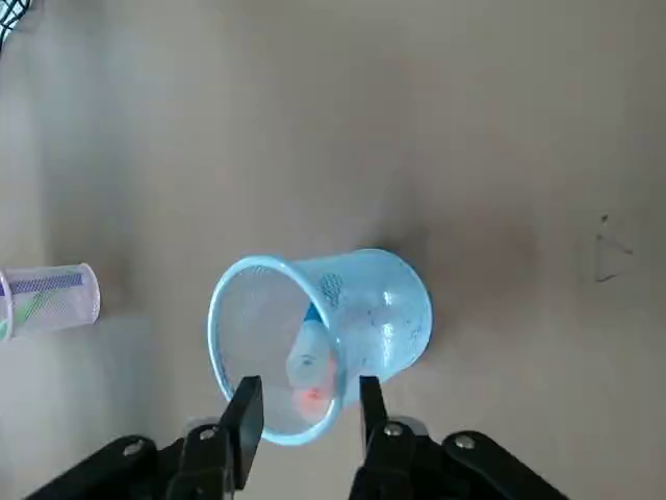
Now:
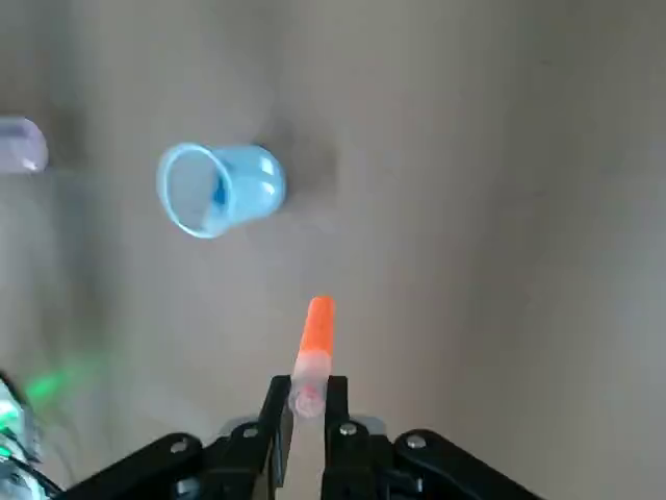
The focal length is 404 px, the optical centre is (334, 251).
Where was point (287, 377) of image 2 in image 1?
on the gripper
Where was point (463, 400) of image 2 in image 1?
out of view
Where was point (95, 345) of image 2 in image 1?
out of view
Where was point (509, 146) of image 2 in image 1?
out of view
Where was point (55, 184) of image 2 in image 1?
[109, 336]
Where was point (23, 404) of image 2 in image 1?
out of view
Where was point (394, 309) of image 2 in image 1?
out of view
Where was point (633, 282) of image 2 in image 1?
out of view
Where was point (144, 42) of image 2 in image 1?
[190, 142]
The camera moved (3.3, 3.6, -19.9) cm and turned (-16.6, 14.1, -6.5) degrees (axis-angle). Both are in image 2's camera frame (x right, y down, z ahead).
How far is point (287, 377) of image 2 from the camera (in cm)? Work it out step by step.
Same point in image 1: it moves with the camera, so can't triangulate
Estimated depth ≈ 14.6 cm
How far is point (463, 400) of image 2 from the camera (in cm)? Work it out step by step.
Same point in image 1: out of view, so can't triangulate
Estimated depth ≈ 43.5 cm
